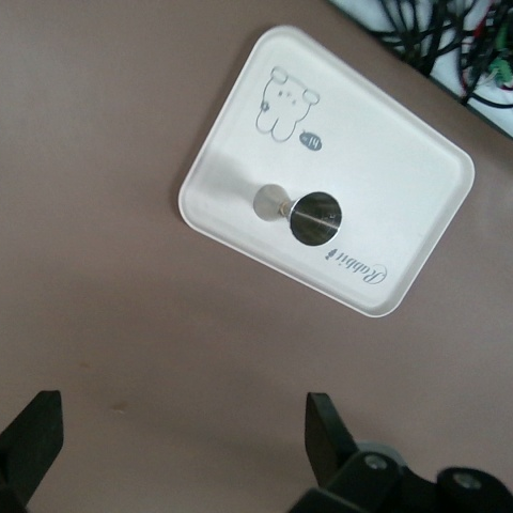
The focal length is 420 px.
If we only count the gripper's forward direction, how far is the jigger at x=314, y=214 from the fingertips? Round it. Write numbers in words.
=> nineteen centimetres
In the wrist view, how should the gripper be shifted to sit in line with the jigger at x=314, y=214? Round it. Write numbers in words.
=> ten centimetres to the right, then eight centimetres up
